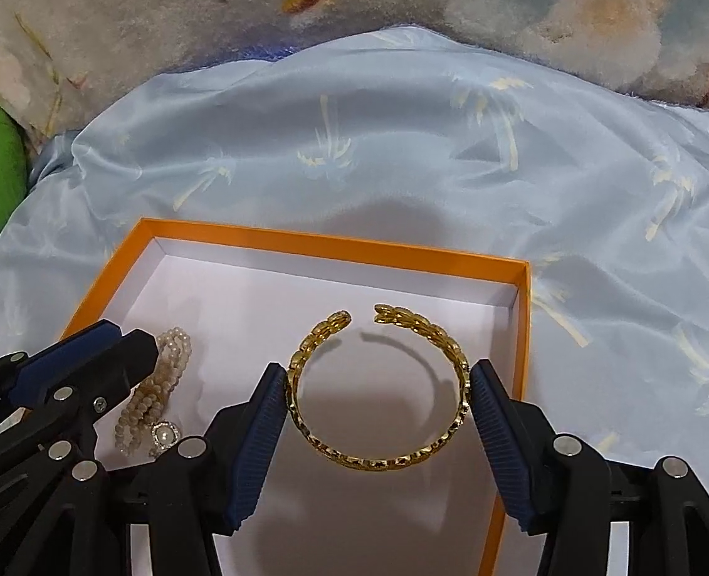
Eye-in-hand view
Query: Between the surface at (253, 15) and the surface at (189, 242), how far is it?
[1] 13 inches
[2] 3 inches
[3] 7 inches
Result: [3] 7 inches
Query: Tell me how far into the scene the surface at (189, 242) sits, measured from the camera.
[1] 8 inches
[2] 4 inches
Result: [1] 8 inches
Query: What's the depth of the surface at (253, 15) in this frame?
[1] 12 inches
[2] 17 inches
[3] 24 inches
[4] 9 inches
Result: [4] 9 inches
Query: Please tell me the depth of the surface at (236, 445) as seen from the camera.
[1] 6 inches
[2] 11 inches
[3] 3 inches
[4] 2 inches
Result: [3] 3 inches
